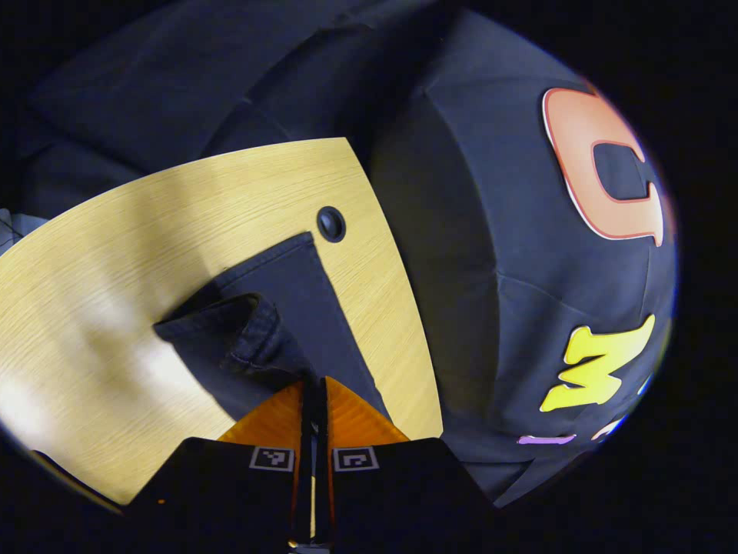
Relative to the camera, is the black booth cloth at (506,254) nearer than point (225,221)?
Options: Yes | No
No
please estimate depth for point (221,148)
Options: 671 mm | 438 mm | 1576 mm | 1028 mm
438 mm
Checking: how far is point (363,440) from my camera right now?
Options: 42 mm | 24 mm | 75 mm | 132 mm
75 mm
Need to know the nearer one: point (344,171) or point (463,383).
Options: point (463,383) | point (344,171)
point (344,171)
How far off is point (391,221) from whoever took this picture?
Options: 454 mm | 724 mm
454 mm
